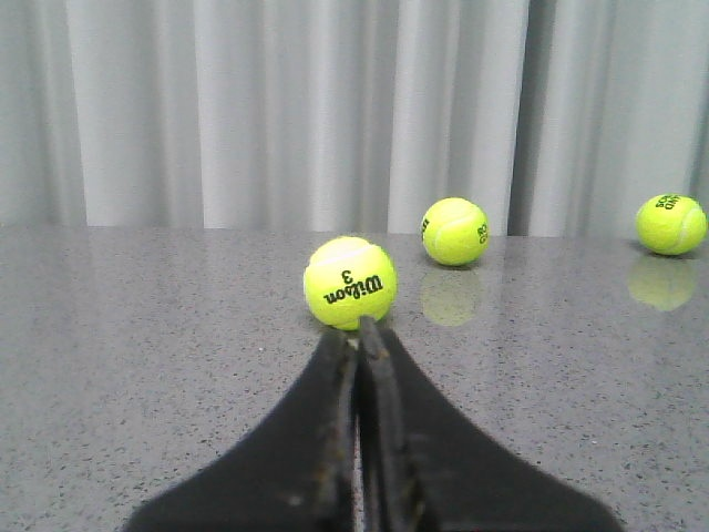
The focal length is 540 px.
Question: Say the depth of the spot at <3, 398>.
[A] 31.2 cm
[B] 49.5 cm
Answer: [A] 31.2 cm

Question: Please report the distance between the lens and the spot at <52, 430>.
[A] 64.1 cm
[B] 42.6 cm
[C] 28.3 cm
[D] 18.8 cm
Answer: [C] 28.3 cm

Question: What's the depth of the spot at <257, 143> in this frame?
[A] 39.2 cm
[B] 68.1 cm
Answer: [B] 68.1 cm

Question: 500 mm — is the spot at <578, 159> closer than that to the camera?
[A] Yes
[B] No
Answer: [B] No

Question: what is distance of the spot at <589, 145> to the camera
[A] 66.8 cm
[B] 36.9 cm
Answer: [A] 66.8 cm

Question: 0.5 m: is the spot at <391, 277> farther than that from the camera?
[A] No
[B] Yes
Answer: [A] No

